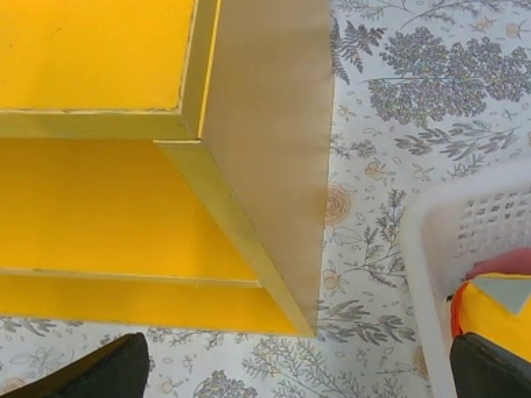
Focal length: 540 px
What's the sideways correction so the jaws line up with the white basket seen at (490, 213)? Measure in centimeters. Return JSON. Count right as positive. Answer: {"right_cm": 13.6}
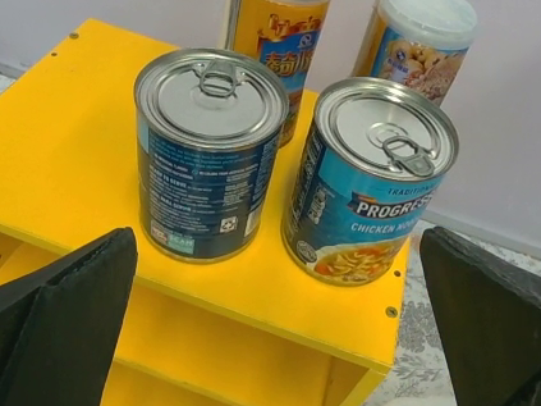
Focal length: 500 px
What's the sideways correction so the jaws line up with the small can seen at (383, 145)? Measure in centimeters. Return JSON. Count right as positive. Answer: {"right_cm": 5.8}
